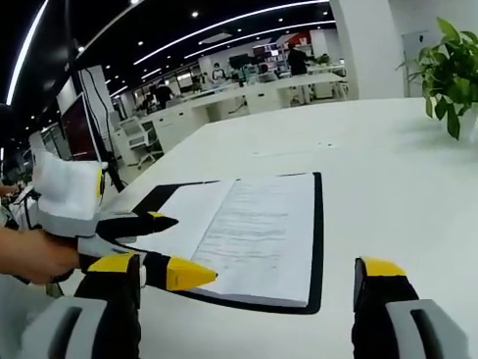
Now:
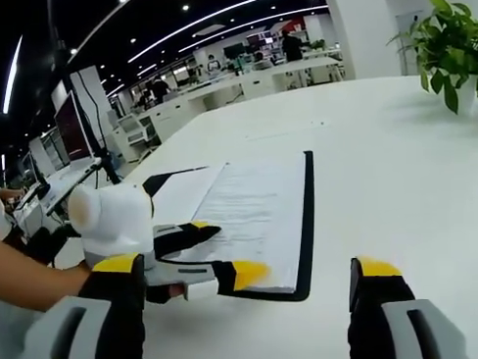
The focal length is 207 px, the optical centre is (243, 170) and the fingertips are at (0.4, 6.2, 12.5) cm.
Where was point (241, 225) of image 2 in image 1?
[255, 242]
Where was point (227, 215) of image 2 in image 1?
[241, 231]
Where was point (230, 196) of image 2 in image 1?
[243, 213]
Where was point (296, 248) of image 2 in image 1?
[307, 265]
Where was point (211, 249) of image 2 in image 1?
[226, 265]
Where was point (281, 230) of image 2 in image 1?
[294, 249]
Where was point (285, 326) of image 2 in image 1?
[296, 337]
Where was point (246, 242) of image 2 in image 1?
[261, 259]
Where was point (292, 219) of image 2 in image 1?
[303, 238]
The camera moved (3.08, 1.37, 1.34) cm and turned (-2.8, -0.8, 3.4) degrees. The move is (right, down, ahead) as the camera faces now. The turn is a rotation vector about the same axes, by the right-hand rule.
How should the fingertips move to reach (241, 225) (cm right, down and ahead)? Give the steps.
Match in image 1: (255, 242)
Lens distortion: small
With the camera's turn undone = (255, 242) rotated by (2.8, 0.8, -3.4) degrees = (262, 230)
Shift in x = 262 - 241 = 21 px
Pixels from centre = 262 - 243 = 19 px
Depth = (focal length × move right - pixels from centre × move ahead) / shift = (207 × 3.08 - 19 × 1.34) / 21 = (637.56 - 25.46) / 21 = 612.1 / 21 = 29.1 cm
Right of the camera = (x - centre x) × depth / focal length = (241 - 243) × 29.1 / 207 = -0.3 cm
Down from the camera = (y - centre y) × depth / focal length = (225 - 170) × 29.1 / 207 = 7.7 cm
Offset = (right, down, depth) - fingertips = (-0.3, 7.7, 29.1) - (0.4, 6.2, 12.5) = (-0.7, 1.5, 16.6) cm
Is that point where the fingertips would close? no
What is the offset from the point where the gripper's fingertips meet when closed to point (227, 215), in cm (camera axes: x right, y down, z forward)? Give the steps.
Match in image 1: (241, 231)
Lens distortion: small
With the camera's turn undone = (241, 231) rotated by (2.8, 0.8, -3.4) degrees = (247, 220)
Shift in x = 247 - 227 = 20 px
Pixels from centre = 247 - 243 = 4 px
Depth = (focal length × move right - pixels from centre × move ahead) / shift = (207 × 3.08 - 4 × 1.34) / 20 = (637.56 - 5.36) / 20 = 632.2 / 20 = 31.6 cm
Right of the camera = (x - centre x) × depth / focal length = (227 - 243) × 31.6 / 207 = -2.4 cm
Down from the camera = (y - centre y) × depth / focal length = (215 - 170) × 31.6 / 207 = 6.9 cm
Offset = (right, down, depth) - fingertips = (-2.4, 6.9, 31.6) - (0.4, 6.2, 12.5) = (-2.8, 0.7, 19.1) cm
Is that point where the fingertips would close? no
